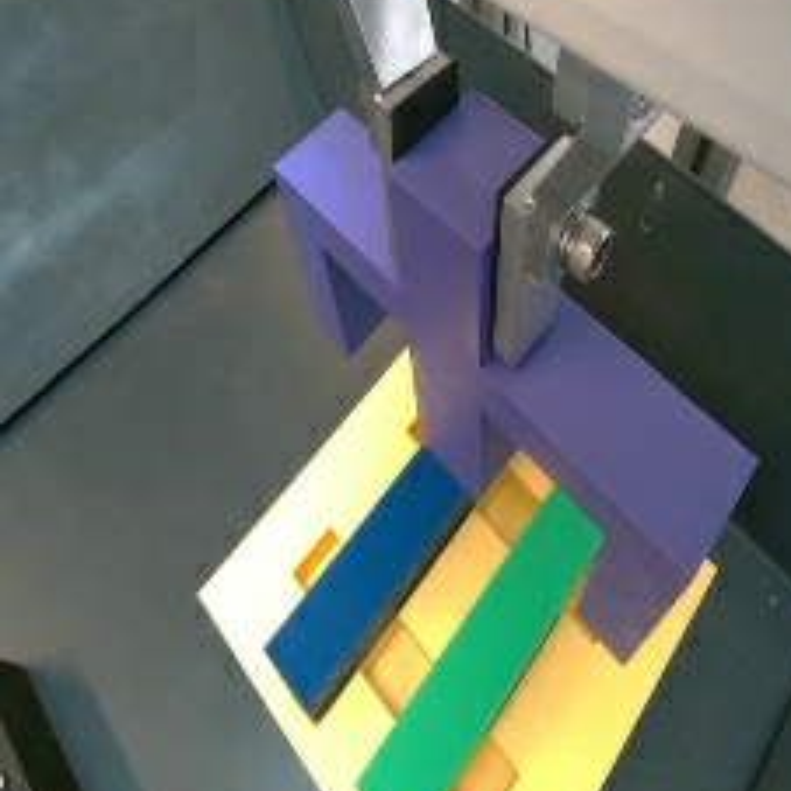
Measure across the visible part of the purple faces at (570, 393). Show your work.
Physical span: about 15.8 cm
Opposite edges: (330, 115), (708, 552)
Span in the image = sqrt((708 - 330)^2 + (552 - 115)^2) = 578 px
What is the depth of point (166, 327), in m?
0.48
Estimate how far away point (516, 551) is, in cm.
31.9
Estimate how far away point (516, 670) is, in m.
0.29
